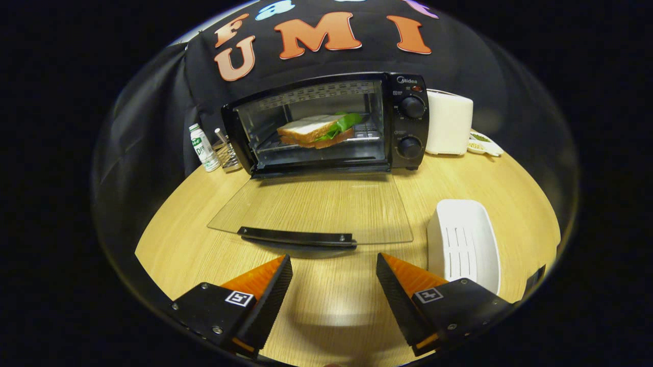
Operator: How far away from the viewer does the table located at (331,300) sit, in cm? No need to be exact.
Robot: 15 cm
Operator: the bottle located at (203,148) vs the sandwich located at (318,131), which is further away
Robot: the bottle
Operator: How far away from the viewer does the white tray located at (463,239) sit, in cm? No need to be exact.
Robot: 12 cm
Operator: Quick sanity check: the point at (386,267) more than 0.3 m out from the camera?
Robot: no
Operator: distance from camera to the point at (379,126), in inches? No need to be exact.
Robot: 10 in
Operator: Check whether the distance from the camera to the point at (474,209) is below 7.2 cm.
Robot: no
